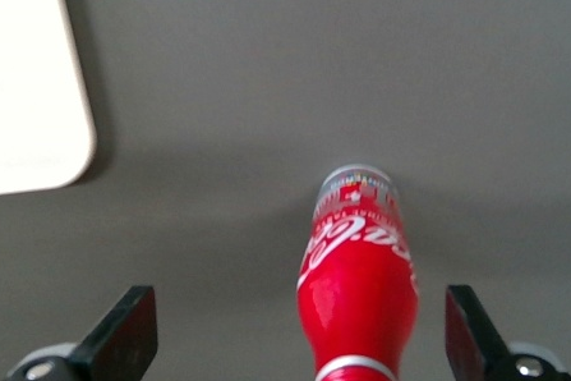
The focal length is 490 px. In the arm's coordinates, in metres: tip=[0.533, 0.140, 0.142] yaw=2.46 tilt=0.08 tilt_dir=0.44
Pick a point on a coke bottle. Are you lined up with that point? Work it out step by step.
Coke bottle: pixel (355, 310)
Going straight down, the gripper lands at: (319, 165)
Gap right in the image ≈ 0.019 m
Gap up in the image ≈ -0.012 m
Image right, in the arm's axes = (cos(yaw), sin(yaw)) = (cos(2.46), sin(2.46)) = (-0.777, 0.630)
Image up, in the arm's axes = (-sin(yaw), cos(yaw)) = (-0.630, -0.777)
Move = gap right · image right + gap up · image up = 0.019 · (-0.777, 0.630) + (-0.012) · (-0.630, -0.777) = (-0.007, 0.021) m
New position = tip + move = (0.533, 0.140) + (-0.007, 0.021) = (0.526, 0.161) m
Distance to move = √((-0.007)² + 0.021²) = 0.022 m
Lined up (within 0.02 m)? 0.022 ≥ 0.02, so no
